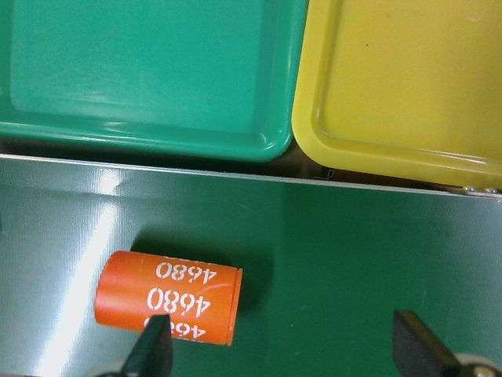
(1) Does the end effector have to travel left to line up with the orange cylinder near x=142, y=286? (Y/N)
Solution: Y
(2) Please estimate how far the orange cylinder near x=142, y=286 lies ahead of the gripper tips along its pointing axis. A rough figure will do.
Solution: ~5 cm
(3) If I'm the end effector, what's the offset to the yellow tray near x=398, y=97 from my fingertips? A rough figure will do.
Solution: right 10 cm, then up 11 cm, then forward 15 cm
